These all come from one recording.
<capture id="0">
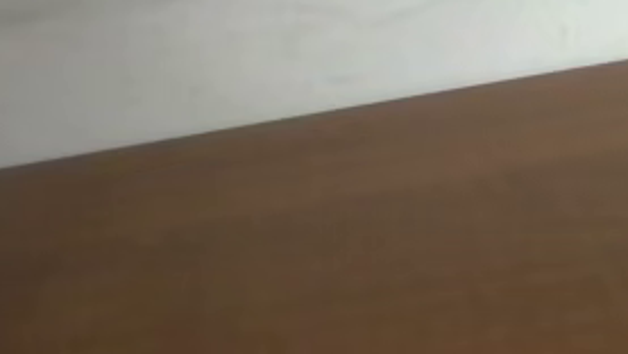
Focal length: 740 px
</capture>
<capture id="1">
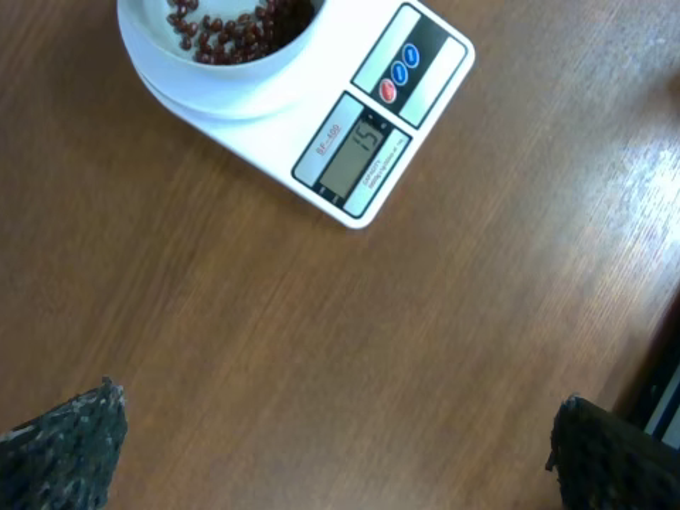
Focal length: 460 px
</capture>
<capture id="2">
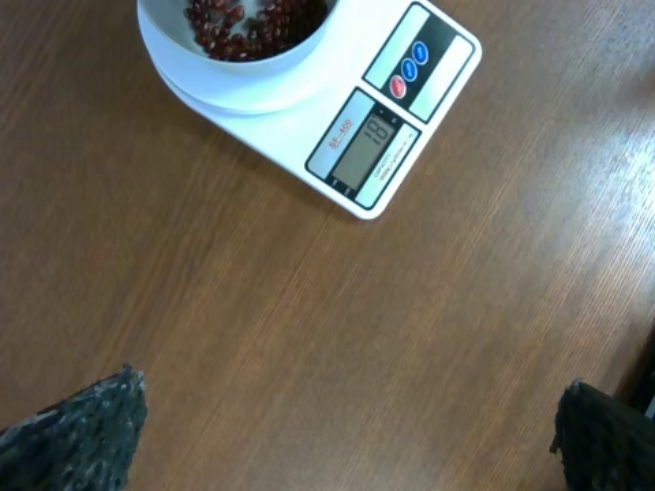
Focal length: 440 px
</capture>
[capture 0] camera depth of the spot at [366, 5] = 60 cm
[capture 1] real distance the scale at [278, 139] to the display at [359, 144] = 5 cm
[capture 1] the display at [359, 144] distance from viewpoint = 31 cm
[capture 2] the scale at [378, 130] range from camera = 31 cm
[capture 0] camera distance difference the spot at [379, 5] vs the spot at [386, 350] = 24 cm
